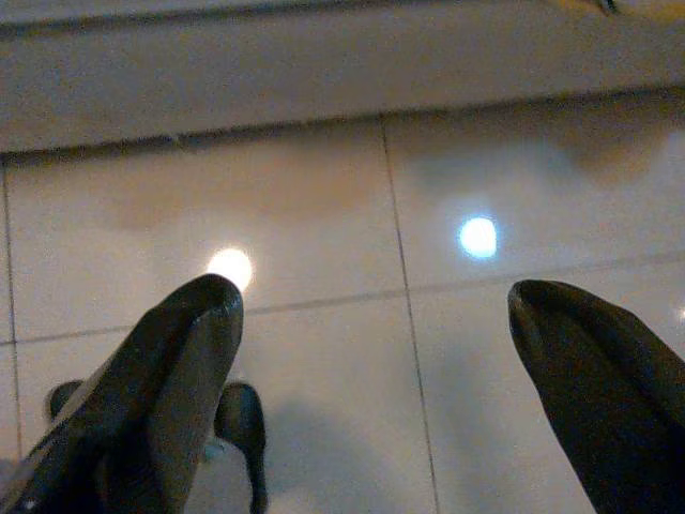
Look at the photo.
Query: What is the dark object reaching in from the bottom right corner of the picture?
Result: It is one of the gripper's fingers.
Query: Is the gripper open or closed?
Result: The gripper is open.
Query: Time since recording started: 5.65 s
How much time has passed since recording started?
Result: 5.65 seconds have passed since recording started.
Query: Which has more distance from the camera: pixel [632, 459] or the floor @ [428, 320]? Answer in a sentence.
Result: The floor @ [428, 320] is further away.
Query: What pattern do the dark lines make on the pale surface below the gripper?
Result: A grid of large tiles
